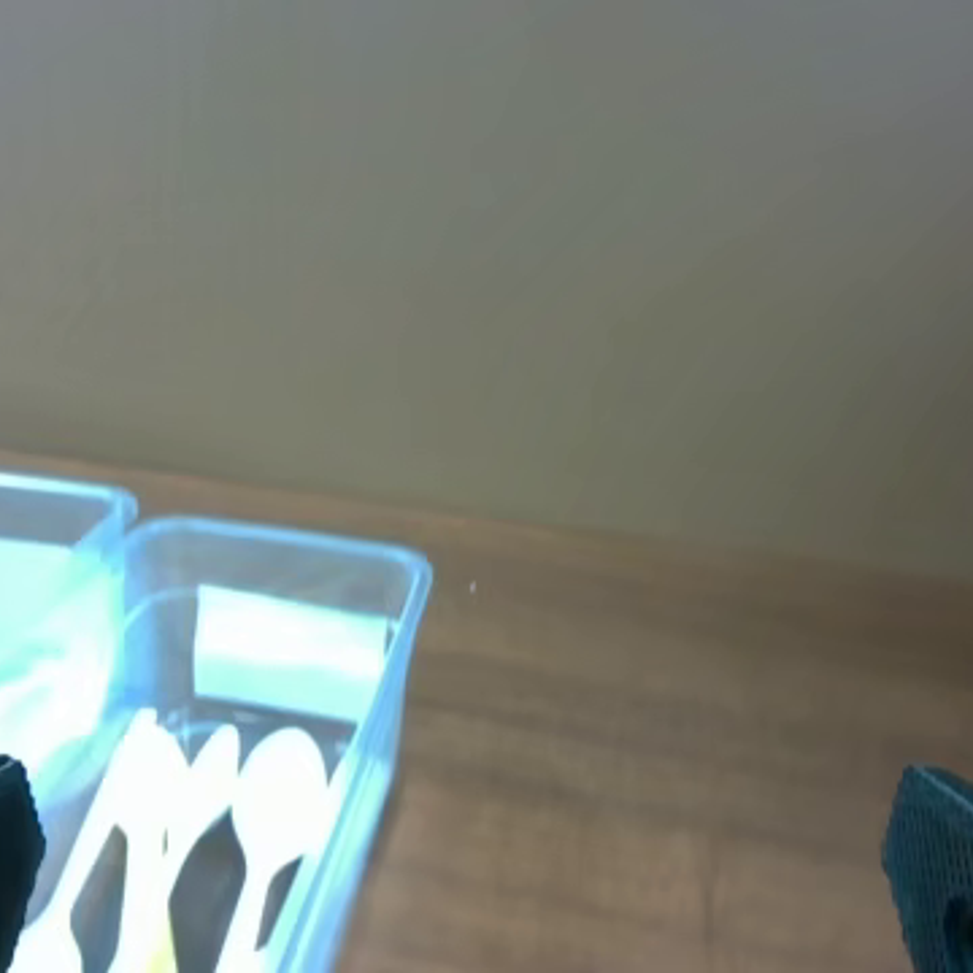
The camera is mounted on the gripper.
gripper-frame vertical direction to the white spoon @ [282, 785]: down
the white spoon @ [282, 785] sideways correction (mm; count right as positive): -75
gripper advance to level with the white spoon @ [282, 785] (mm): 204
